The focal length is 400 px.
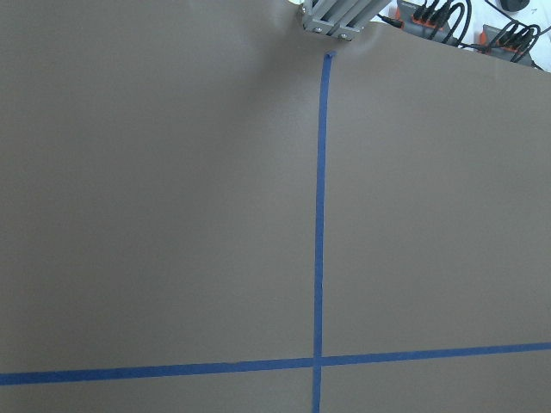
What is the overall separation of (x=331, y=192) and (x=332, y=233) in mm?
47

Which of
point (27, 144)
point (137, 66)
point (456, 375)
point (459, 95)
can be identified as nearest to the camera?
point (27, 144)

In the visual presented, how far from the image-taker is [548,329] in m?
0.559

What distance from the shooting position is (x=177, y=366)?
1.272 feet

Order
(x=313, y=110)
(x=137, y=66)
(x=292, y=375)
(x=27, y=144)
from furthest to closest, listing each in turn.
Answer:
1. (x=313, y=110)
2. (x=292, y=375)
3. (x=137, y=66)
4. (x=27, y=144)

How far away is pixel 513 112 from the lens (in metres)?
0.566

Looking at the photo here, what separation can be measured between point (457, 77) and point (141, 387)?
528 mm

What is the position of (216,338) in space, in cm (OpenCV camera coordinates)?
(-6.0, 13.0, 40.2)

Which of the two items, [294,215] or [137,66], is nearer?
[137,66]

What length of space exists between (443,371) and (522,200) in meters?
0.262

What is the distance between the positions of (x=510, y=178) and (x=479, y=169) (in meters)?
0.057

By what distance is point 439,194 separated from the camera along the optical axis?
0.510 m

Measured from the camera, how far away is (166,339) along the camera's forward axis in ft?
1.267

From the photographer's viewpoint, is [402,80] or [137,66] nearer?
[137,66]

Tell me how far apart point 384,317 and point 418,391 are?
10.2 centimetres

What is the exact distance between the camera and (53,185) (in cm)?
36.2

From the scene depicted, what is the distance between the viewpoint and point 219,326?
404 millimetres

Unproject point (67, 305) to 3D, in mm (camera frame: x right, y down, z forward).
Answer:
(-187, 87, 359)

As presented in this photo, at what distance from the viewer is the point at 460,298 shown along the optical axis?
1.673 feet

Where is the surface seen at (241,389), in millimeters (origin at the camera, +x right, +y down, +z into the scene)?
(-35, 184, 407)

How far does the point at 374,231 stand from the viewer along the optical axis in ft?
1.554

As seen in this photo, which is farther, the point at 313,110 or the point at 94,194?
the point at 313,110

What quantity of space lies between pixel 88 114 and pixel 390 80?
347 mm
